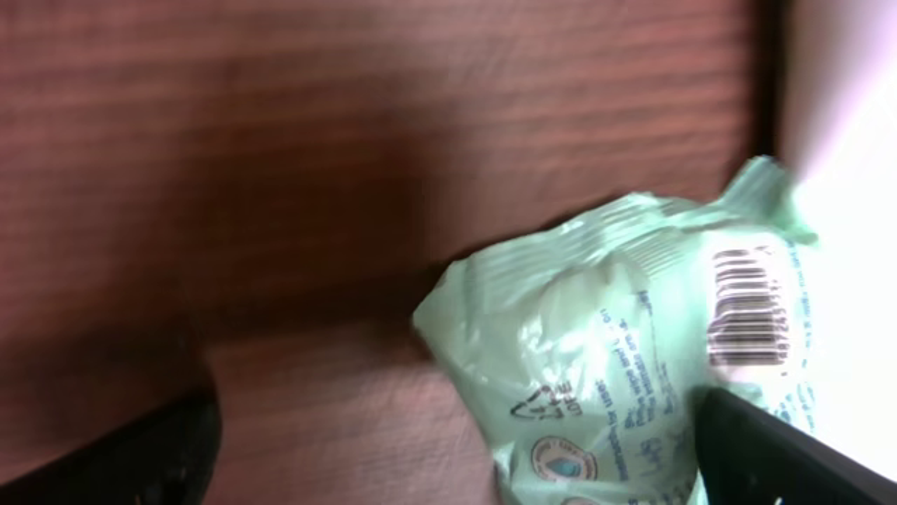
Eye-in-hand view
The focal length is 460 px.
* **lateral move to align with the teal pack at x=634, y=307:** Right by 0.036m
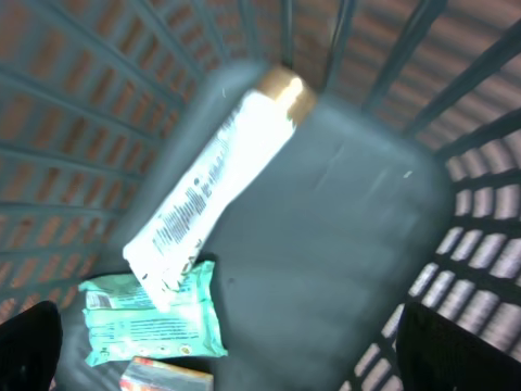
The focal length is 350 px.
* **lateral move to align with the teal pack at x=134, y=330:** Left by 0.078m
